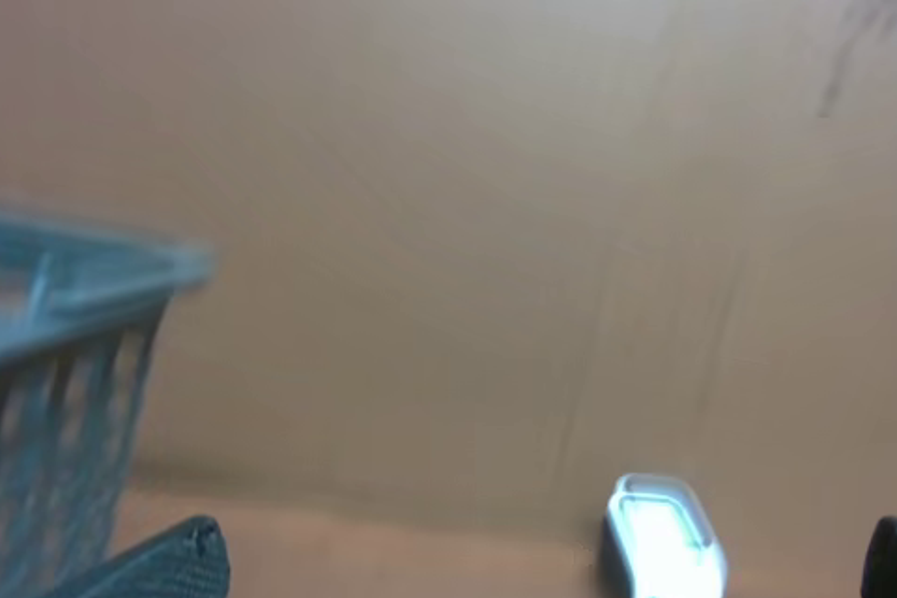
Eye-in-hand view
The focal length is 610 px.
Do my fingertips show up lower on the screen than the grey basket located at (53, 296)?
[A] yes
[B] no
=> [A]
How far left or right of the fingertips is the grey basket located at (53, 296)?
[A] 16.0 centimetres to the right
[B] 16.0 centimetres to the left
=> [B]
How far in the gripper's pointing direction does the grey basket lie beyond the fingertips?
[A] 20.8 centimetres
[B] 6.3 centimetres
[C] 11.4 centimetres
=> [C]
